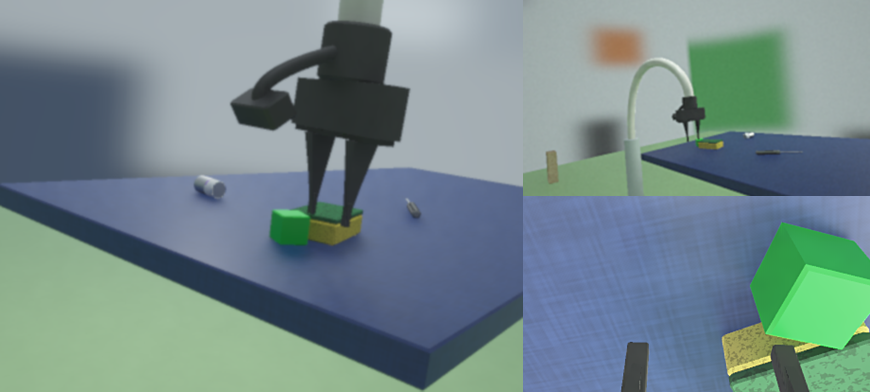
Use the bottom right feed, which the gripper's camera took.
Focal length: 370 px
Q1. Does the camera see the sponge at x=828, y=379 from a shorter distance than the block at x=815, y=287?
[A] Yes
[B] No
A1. B

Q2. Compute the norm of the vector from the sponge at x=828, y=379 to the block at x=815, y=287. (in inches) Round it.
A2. 2 inches

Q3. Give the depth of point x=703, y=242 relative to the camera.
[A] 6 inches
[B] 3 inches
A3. A

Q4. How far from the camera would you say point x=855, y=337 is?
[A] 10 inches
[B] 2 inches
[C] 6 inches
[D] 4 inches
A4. C

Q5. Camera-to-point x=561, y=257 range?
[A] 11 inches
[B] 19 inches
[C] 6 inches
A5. C

